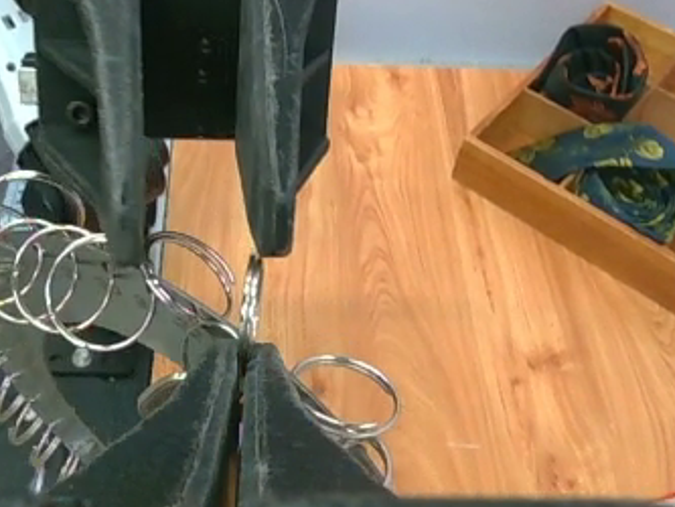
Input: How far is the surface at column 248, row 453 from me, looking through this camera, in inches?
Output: It's roughly 4 inches from the lens.
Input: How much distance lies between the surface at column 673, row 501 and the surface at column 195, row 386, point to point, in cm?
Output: roughly 49 centimeters
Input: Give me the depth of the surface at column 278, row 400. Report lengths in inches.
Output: Roughly 4 inches.
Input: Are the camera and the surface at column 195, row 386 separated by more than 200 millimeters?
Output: nope
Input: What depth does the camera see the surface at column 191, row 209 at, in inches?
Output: Roughly 25 inches from the viewpoint.
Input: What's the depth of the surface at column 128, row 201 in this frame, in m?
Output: Approximately 0.14 meters.
